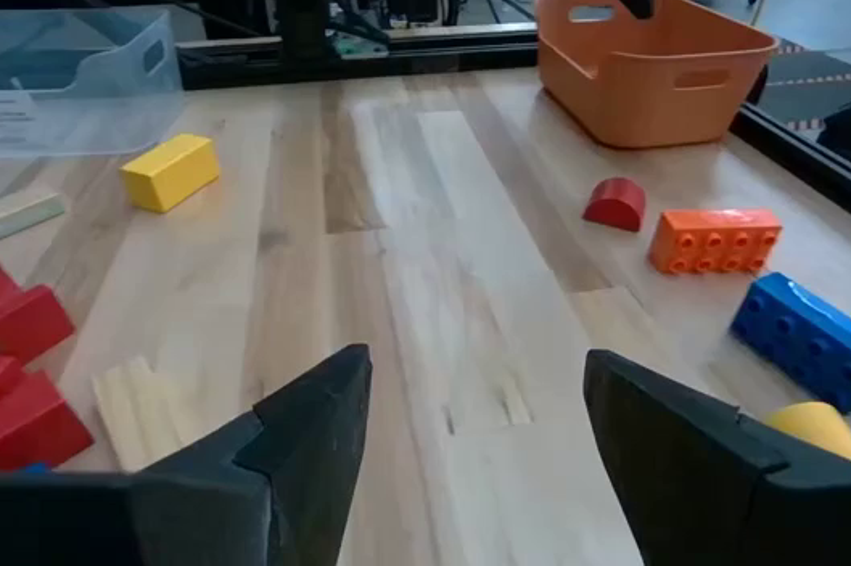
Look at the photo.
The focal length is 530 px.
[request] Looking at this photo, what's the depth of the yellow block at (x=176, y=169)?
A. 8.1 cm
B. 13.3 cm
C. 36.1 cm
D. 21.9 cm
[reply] C
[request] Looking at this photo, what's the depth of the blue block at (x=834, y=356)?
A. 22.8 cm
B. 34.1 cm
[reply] A
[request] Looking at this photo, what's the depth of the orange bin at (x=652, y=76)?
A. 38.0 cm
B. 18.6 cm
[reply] A
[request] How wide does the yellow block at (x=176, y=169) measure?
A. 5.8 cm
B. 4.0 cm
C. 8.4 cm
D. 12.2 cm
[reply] B
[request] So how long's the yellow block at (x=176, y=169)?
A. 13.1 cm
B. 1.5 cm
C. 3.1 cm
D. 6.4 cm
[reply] D
